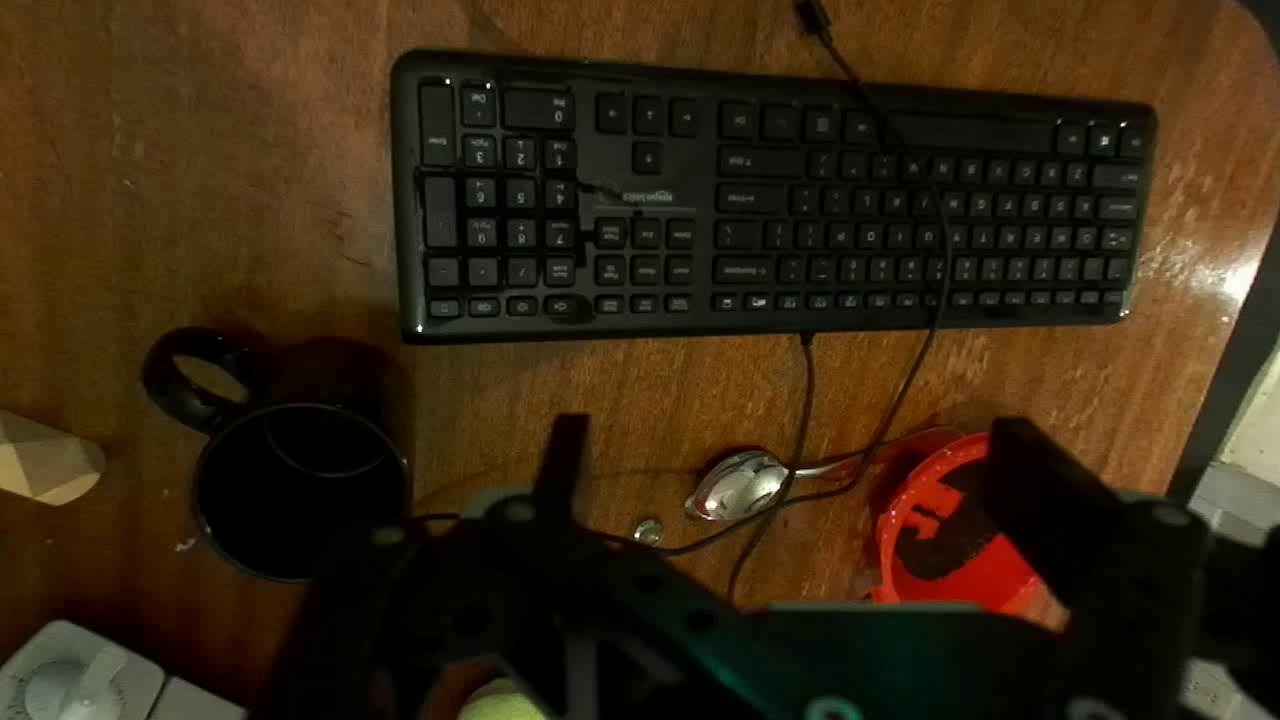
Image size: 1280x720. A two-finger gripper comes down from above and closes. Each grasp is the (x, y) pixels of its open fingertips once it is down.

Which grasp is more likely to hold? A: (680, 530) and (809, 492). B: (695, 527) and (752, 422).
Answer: B

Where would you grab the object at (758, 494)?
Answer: [[713, 529], [766, 424]]

